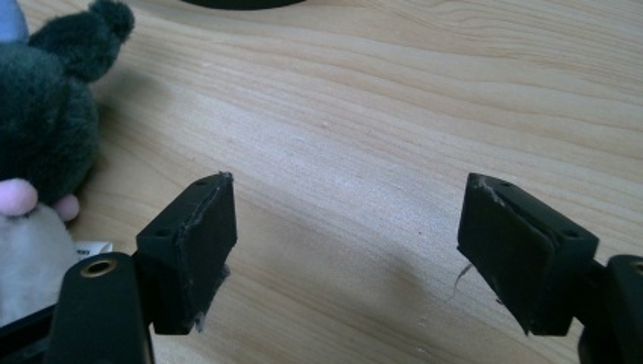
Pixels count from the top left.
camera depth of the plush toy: 9.5 centimeters.
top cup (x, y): Not in this picture.
